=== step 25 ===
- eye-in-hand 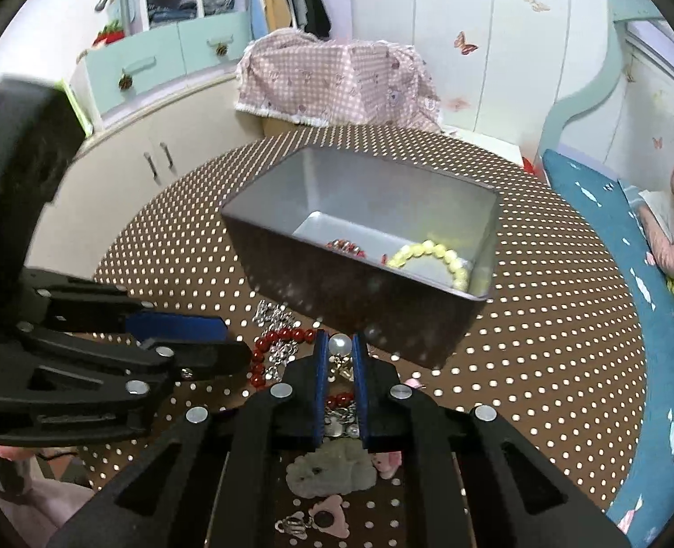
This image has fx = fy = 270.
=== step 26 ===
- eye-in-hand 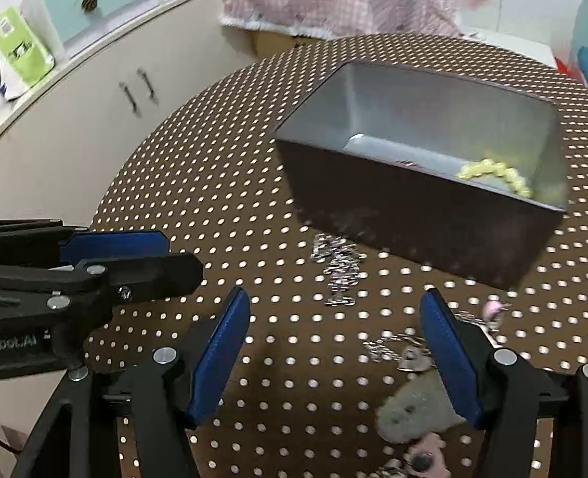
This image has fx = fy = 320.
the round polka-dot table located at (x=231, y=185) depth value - 24.3 cm.
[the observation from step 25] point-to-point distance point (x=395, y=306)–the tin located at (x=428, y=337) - 2.4 cm.
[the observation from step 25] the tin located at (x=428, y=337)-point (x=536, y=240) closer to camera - The tin located at (x=428, y=337).
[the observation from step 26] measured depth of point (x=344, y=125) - 22.2 cm.
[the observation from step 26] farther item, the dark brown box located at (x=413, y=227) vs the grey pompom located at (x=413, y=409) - The dark brown box.
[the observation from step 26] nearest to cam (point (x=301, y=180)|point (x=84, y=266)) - Point (x=84, y=266).
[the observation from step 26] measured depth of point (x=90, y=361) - 17.5 cm.
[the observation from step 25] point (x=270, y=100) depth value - 91.1 cm.
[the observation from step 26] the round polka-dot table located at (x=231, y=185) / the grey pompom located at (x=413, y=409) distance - 19.6 cm.
